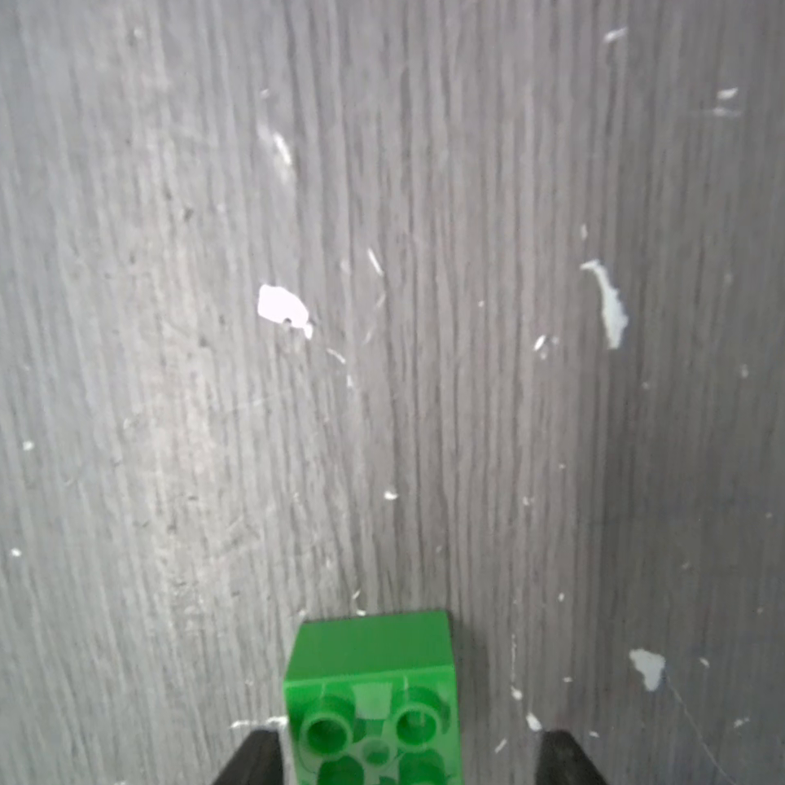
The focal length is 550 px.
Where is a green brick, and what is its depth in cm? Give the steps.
Pixel: (377, 730)
Opposite edges: (289, 731), (458, 715)
Span in the image = sqrt((458 - 289)**2 + (731 - 715)**2) = 170 px
True span ~ 3.0 cm
Depth = focal length * true span / span in the image = 550 * 3.0 / 170 = 9.7 cm
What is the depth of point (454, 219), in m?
0.098
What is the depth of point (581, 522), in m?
0.113
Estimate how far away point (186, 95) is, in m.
0.092
